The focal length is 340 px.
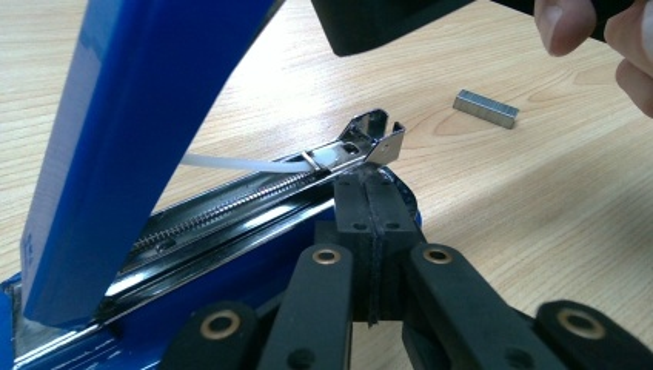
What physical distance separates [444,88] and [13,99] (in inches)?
10.05

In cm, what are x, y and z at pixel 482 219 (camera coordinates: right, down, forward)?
(6.7, 1.5, 14.2)

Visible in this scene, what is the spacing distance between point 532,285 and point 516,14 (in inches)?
14.12

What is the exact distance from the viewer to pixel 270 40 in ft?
0.864

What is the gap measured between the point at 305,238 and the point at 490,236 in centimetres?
8.4

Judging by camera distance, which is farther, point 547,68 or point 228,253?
point 547,68

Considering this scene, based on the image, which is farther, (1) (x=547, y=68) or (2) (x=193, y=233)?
(1) (x=547, y=68)

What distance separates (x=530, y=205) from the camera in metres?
0.150

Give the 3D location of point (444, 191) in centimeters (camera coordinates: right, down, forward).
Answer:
(5.4, 0.3, 15.3)

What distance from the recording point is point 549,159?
0.580ft

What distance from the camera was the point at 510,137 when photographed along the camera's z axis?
0.189 metres

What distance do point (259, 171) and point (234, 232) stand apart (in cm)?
2.0

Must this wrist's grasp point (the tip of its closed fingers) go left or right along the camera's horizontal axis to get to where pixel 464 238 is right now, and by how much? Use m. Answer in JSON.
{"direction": "right", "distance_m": 0.046}

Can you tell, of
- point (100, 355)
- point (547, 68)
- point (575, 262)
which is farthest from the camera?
point (547, 68)

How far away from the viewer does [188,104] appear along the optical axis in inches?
2.18

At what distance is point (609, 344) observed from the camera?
0.159 ft

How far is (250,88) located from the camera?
208mm

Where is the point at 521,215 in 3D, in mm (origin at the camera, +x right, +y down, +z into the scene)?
(85, 13, 146)

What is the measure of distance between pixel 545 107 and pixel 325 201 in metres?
0.197

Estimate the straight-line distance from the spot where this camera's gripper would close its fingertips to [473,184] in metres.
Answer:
0.075

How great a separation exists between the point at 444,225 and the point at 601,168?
10.5cm

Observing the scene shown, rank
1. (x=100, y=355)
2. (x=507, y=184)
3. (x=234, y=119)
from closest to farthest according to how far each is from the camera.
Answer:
(x=100, y=355) → (x=507, y=184) → (x=234, y=119)

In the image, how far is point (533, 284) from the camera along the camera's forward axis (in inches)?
4.76

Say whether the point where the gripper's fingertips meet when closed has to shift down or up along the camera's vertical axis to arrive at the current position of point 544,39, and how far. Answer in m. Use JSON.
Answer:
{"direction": "up", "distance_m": 0.049}

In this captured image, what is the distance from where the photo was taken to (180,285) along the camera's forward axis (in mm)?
78

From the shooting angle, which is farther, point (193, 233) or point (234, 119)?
point (234, 119)

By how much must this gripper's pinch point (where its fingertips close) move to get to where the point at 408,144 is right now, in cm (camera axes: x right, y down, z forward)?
(3.4, -2.9, 6.4)
